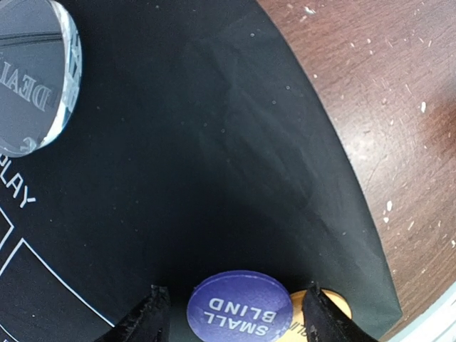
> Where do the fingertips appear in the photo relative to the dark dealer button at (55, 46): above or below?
The fingertips appear below the dark dealer button at (55, 46) in the photo.
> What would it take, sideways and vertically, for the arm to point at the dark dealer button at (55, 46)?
Move 60 millimetres to the left and 103 millimetres up.
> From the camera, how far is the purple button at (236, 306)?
Maybe 83 millimetres.
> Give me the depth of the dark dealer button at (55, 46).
56 millimetres.
